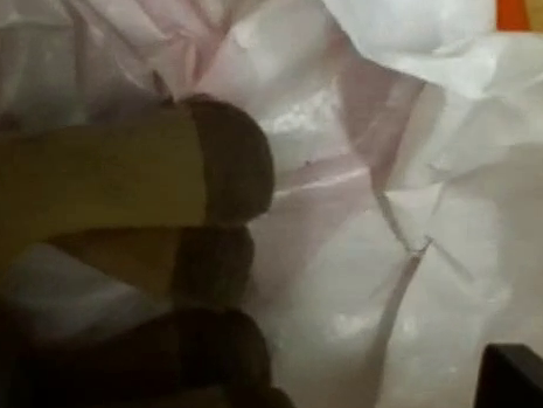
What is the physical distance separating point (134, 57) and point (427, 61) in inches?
2.76

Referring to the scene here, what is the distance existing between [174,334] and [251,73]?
7.2 cm

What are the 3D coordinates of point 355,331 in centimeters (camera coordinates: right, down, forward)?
(2.3, 3.7, 25.7)

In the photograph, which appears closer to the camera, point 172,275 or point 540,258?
point 172,275

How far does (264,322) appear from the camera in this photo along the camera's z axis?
0.249 meters

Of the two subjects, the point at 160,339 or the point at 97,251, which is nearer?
the point at 97,251

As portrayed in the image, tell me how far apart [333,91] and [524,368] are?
9.0cm

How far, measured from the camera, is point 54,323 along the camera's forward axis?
22.4cm

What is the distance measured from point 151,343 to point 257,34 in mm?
85

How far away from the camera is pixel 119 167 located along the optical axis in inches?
7.36

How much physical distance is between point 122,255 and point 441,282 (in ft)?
0.311

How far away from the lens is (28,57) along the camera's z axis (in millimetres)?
212

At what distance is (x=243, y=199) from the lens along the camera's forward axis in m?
0.196

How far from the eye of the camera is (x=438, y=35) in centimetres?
19.1

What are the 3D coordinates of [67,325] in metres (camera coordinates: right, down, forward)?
(-0.055, 0.033, 0.225)

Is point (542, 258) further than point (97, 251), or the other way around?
point (542, 258)

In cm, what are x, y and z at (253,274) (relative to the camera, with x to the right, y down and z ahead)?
(-0.5, 2.0, 24.2)

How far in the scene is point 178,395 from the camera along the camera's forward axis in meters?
0.221

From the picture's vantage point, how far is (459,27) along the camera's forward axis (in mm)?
188

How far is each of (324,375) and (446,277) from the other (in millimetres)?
44

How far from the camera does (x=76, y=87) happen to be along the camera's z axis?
0.709ft
